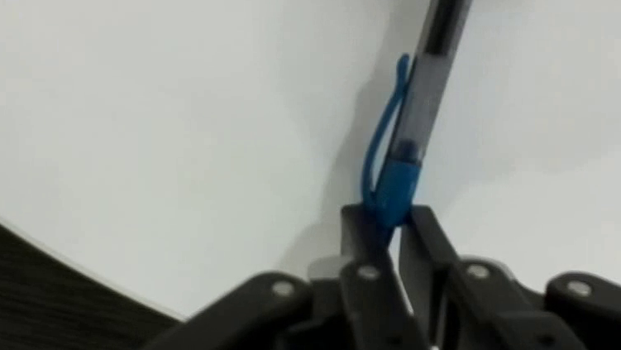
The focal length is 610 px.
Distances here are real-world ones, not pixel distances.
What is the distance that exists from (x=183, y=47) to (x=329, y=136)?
0.159ft

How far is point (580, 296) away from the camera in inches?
4.73

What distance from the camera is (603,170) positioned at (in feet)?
0.616

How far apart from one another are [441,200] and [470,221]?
0.039 ft

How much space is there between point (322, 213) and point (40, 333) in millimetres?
951

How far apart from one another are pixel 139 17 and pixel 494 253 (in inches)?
5.03

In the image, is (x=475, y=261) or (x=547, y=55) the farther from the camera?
(x=547, y=55)

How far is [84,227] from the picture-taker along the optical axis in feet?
0.584

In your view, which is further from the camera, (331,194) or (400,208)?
(331,194)

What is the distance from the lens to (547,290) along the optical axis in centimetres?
12.8

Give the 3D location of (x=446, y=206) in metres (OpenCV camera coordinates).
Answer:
(0.041, 0.010, 0.187)

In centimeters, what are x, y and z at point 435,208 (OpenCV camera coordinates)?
(3.8, 1.0, 18.7)

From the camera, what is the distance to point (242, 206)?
181mm

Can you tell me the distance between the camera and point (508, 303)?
119 mm

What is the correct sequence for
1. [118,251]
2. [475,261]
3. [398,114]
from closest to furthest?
1. [475,261]
2. [398,114]
3. [118,251]

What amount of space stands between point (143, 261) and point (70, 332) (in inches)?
35.62

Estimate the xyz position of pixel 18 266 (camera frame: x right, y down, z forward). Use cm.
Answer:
(-46.7, 14.7, 94.4)

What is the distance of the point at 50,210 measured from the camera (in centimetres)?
17.5

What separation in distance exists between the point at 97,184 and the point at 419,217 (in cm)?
9.3

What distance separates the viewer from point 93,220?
0.584 feet

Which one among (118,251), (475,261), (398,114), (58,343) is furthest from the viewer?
(58,343)

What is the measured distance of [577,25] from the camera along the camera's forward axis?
0.569 ft

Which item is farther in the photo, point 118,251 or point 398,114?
point 118,251
